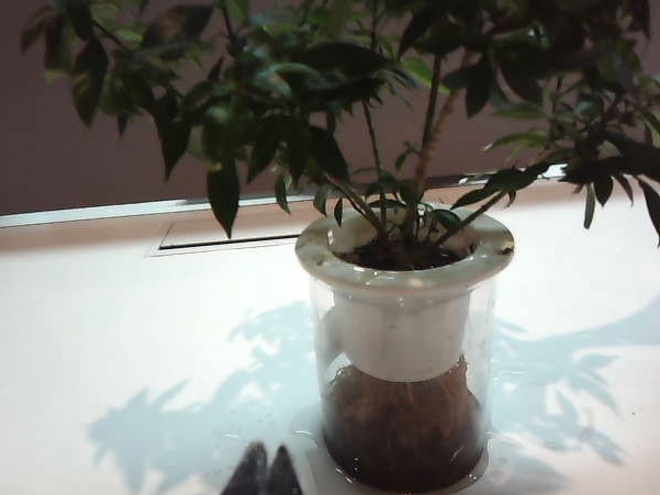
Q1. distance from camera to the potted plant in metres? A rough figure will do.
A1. 0.19

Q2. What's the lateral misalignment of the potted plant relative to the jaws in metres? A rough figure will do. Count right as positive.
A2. 0.09

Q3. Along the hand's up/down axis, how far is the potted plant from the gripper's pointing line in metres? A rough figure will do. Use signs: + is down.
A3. -0.05

